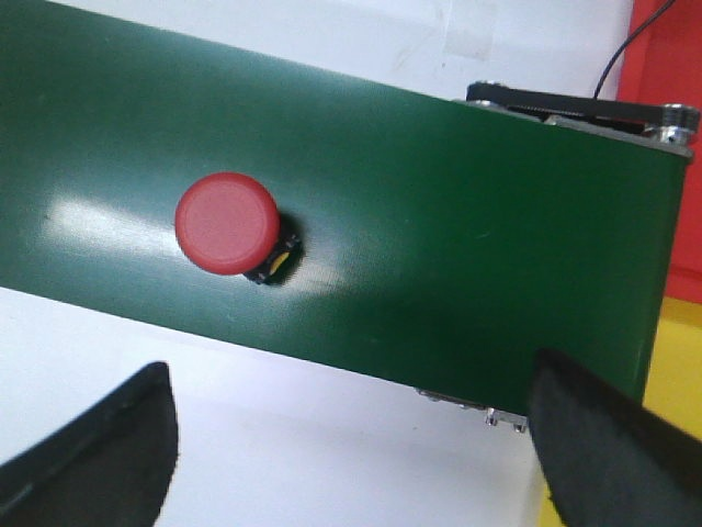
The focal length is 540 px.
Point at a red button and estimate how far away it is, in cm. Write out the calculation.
Pixel: (227, 220)
Edges: (176, 223), (279, 223)
Size in pixels = 279 − 176 = 103 px
Real size ≈ 3.6 cm
Depth = focal length × real size ÷ size in pixels = 540 × 3.6 ÷ 103 = 18.9 cm
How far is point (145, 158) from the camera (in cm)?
27.3
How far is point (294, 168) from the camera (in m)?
0.274
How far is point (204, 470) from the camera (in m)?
0.329
